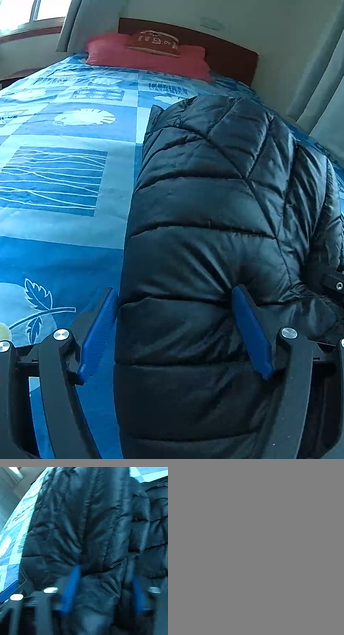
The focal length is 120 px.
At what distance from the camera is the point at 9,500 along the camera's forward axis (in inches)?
82.97

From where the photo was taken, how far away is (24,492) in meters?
2.111

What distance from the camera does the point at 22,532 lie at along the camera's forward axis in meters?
0.426

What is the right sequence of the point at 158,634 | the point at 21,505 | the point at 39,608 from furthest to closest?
1. the point at 21,505
2. the point at 39,608
3. the point at 158,634

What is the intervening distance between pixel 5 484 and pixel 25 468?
2.300ft

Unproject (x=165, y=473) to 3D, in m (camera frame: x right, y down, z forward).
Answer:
(0.215, -0.210, 0.221)

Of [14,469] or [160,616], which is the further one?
[14,469]

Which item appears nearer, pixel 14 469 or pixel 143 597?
pixel 143 597

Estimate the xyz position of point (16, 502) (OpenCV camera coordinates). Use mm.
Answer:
(-1575, -1028, 2273)

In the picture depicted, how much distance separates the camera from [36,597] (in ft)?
0.248

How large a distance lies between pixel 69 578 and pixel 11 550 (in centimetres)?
41.5

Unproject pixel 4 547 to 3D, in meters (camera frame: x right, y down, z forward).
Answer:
(-0.367, -0.007, 0.471)

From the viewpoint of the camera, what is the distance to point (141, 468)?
10.99 inches

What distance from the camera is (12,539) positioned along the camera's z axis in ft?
1.517

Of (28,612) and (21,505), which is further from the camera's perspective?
(21,505)

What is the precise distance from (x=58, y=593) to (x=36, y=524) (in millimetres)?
110

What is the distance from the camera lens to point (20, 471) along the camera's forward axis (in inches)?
66.54

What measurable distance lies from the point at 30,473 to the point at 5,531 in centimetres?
179.8

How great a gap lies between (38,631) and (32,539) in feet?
0.429

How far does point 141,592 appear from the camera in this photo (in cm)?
7.5

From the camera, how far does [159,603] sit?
5.8 centimetres

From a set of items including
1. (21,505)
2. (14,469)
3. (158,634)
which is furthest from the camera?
(14,469)
